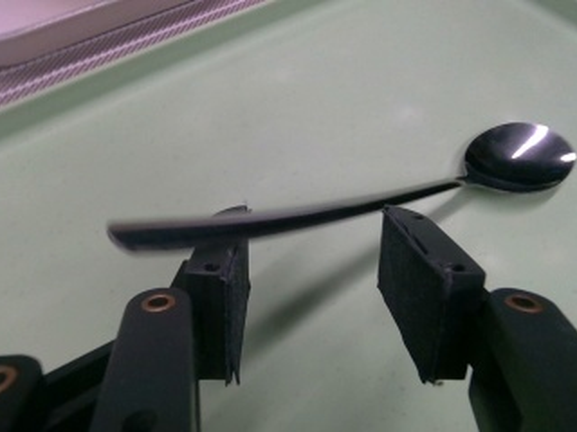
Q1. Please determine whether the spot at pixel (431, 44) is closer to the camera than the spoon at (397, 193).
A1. No

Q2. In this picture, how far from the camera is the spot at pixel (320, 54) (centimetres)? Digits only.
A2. 19.5

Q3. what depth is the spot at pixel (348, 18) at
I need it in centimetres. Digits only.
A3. 21.4

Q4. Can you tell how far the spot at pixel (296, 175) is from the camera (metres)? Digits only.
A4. 0.156

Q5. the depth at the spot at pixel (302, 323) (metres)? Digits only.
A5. 0.126

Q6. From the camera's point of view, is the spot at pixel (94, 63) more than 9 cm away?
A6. Yes

